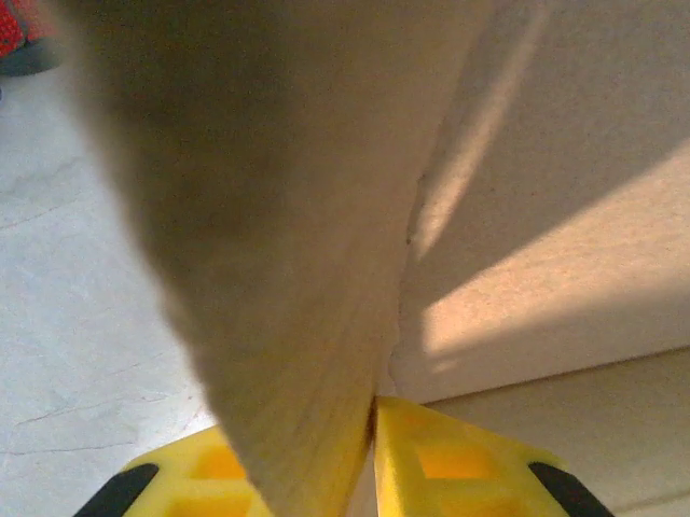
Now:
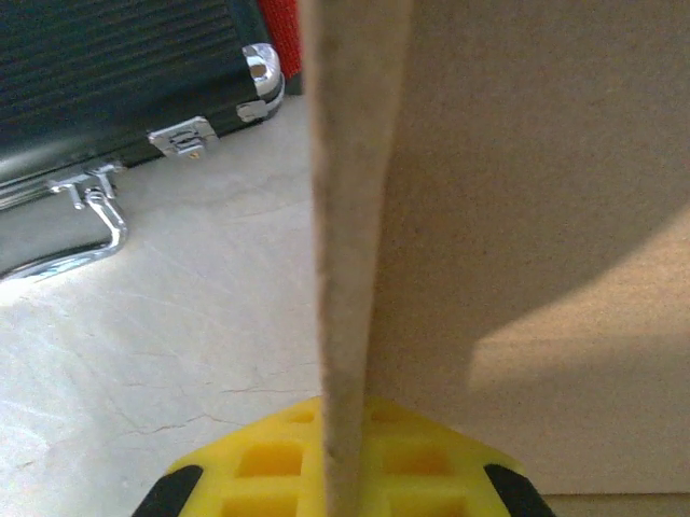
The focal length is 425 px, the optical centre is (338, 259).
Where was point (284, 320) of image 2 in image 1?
[75, 336]
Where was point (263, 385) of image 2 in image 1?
[67, 405]
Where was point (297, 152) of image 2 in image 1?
[46, 146]
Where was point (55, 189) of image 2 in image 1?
out of view
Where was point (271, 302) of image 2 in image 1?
[55, 320]
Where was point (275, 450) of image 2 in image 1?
moved
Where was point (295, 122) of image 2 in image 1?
[35, 109]
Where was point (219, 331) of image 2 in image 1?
out of view
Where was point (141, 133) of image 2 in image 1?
out of view
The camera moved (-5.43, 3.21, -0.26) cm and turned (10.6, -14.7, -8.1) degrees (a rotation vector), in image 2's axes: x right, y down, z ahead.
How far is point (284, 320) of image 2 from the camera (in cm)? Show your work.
Match in image 1: (75, 336)
Lens distortion: small
Corrected for the turn = (75, 336) rotated by (-10.6, 14.7, 8.1) degrees = (188, 378)
Disparity in x = 188 − 284 = -96 px
Pixels from centre = 188 − 338 = -150 px
Depth = (focal length × move right − pixels from centre × move ahead) ÷ disparity = (425 × (-5.43) − (-150) × (-0.26)) ÷ (-96) = (-2307.75 − 39) ÷ (-96) = -2346.75 ÷ (-96) = 24.4 cm
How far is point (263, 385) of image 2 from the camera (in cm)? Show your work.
Match in image 1: (67, 405)
Lens distortion: small
Corrected for the turn = (67, 405) rotated by (-10.6, 14.7, 8.1) degrees = (167, 443)
Disparity in x = 167 − 263 = -96 px
Pixels from centre = 167 − 338 = -171 px
Depth = (focal length × move right − pixels from centre × move ahead) ÷ disparity = (425 × (-5.43) − (-171) × (-0.26)) ÷ (-96) = (-2307.75 − 44.46) ÷ (-96) = -2352.21 ÷ (-96) = 24.5 cm
